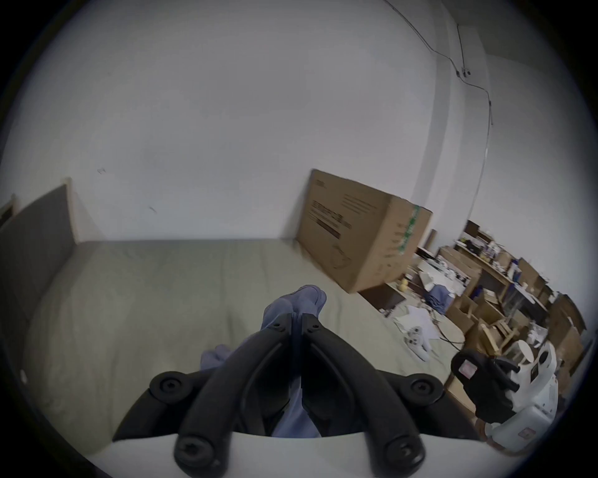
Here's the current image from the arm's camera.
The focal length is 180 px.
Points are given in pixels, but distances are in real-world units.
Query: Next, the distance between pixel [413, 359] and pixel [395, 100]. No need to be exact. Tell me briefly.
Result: Somewhere around 182 cm.
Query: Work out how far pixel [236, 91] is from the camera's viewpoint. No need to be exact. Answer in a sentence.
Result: I'd say 65 cm.
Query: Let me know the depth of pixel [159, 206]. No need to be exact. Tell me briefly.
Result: Around 74 cm.
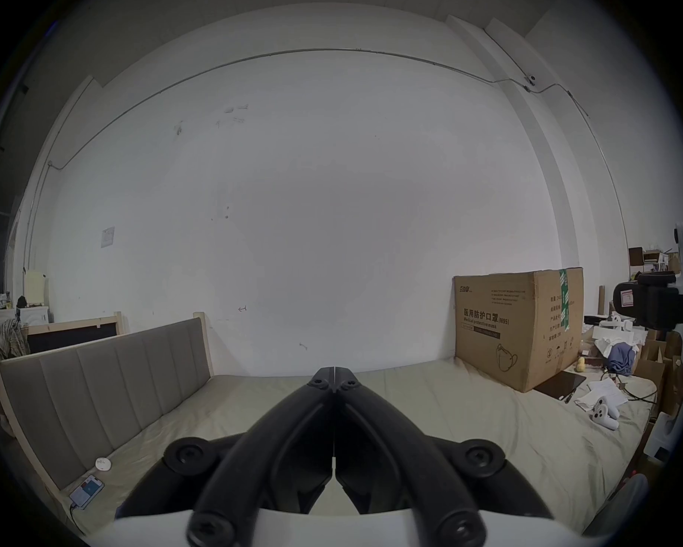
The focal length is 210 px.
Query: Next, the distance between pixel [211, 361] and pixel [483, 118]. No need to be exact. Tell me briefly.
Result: Somewhere around 288 cm.
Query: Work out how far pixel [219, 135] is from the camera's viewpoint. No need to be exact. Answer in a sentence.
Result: I'd say 115 cm.
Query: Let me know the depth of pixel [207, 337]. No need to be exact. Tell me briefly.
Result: Around 107 cm.
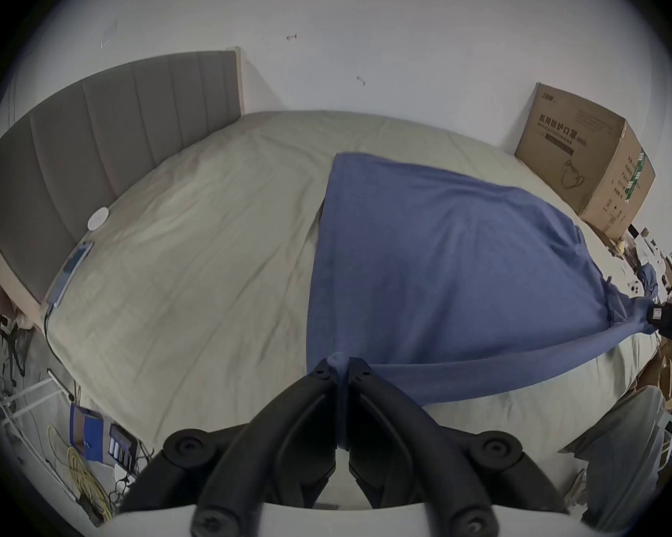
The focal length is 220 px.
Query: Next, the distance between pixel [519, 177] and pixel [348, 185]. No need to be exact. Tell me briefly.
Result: Somewhere around 69 cm.
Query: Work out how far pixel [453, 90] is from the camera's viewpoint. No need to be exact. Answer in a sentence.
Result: I'd say 70 cm.
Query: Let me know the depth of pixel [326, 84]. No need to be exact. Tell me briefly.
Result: Around 78 cm.
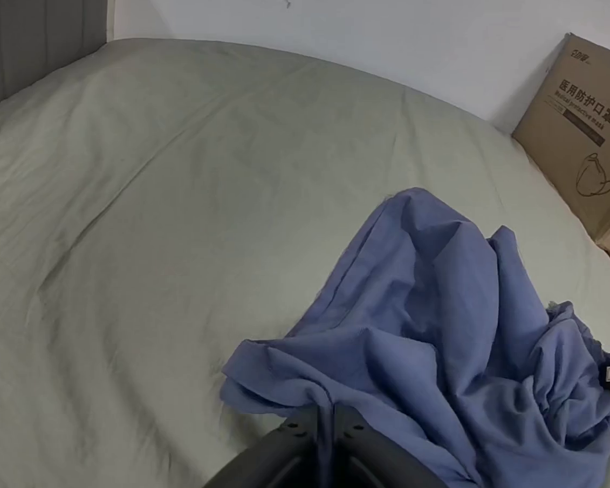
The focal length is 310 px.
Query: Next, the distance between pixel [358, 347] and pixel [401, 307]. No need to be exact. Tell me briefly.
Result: Somewhere around 8 cm.
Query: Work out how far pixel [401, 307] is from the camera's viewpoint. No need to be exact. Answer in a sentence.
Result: I'd say 25 cm.
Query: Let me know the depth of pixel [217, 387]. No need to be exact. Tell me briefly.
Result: Around 18 cm.
